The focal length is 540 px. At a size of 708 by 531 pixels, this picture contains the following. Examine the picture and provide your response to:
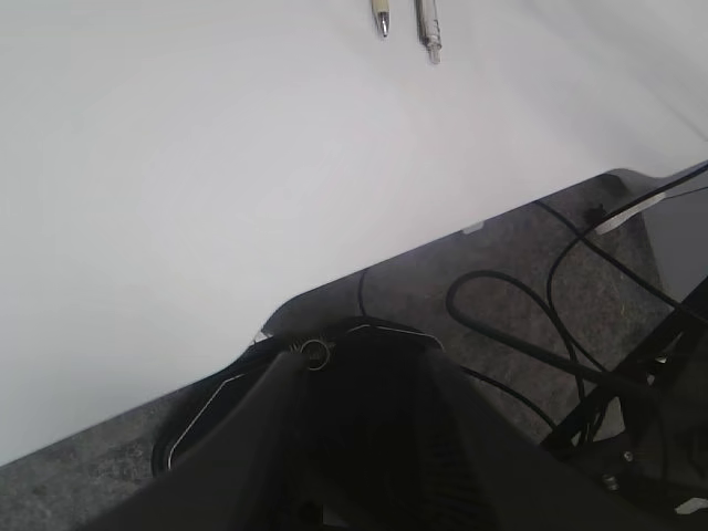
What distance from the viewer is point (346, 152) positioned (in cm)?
37.4

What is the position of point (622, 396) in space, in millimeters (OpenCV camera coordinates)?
(250, 139, 514)

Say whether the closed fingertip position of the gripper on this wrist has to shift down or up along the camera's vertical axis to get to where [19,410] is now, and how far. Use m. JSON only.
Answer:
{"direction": "down", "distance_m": 0.052}

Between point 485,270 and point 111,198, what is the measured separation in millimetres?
1011

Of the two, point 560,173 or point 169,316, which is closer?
point 169,316

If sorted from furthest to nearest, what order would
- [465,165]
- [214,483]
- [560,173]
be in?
[560,173] > [465,165] > [214,483]

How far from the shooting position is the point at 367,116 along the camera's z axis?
0.38 m

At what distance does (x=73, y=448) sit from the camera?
839mm

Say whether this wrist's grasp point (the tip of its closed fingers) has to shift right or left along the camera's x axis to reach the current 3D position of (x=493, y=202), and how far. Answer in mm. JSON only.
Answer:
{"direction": "right", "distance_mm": 103}

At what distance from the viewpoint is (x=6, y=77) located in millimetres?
305

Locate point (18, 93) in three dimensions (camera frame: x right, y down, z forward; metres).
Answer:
(-0.188, -0.086, 0.306)

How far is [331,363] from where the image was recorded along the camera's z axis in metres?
0.89

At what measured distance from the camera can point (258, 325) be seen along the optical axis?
1.093 ft

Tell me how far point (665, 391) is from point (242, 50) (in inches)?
17.11

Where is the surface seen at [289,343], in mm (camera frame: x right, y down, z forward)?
(-108, 157, 895)

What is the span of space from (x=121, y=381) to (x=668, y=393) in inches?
16.85

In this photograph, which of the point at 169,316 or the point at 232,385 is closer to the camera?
the point at 169,316

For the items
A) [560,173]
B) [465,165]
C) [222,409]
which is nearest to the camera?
[465,165]

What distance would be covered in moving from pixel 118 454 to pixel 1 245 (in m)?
0.68

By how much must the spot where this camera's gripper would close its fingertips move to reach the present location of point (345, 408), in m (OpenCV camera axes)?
(-0.016, 0.202, 0.670)

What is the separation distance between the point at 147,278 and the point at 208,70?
0.449 ft

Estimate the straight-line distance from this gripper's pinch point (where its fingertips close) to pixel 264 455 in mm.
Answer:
45

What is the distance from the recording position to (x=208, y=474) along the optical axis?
74 mm

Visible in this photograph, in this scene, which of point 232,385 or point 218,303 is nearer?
point 218,303

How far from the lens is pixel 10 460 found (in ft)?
0.92

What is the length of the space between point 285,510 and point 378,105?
0.33 metres

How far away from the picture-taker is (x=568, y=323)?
1.30m
